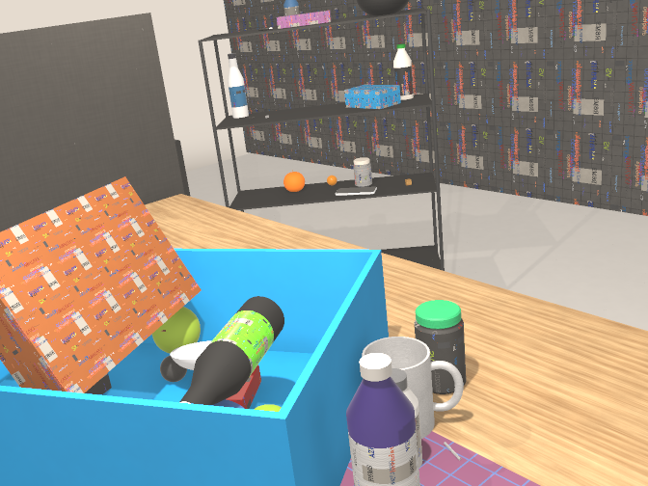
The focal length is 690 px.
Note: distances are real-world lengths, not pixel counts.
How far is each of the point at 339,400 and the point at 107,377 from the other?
41.0 centimetres

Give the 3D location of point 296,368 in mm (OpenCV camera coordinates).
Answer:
(-41, 185, 1005)

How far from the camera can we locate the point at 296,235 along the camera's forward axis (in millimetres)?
1560

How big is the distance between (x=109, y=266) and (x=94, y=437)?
0.257 metres

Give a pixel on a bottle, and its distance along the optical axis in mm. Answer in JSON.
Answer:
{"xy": [382, 428], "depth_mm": 640}

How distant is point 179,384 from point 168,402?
14.22 inches

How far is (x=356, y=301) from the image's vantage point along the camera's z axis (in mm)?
831

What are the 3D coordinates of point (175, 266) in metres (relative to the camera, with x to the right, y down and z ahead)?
(-0.216, 0.035, 0.989)

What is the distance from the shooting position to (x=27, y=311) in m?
0.734

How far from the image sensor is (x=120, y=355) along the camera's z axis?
2.684 feet

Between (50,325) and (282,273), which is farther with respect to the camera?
(282,273)

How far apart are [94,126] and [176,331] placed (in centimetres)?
100.2

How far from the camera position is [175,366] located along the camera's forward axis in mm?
985

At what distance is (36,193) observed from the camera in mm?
1744

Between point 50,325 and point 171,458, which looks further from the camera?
point 50,325

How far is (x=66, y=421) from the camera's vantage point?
27.03 inches

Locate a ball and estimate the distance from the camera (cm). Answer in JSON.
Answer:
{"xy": [172, 370], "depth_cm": 98.3}

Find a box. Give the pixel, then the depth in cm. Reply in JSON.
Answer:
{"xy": [71, 288], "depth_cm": 80.2}

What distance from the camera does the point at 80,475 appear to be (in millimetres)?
710

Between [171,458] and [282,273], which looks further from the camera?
[282,273]
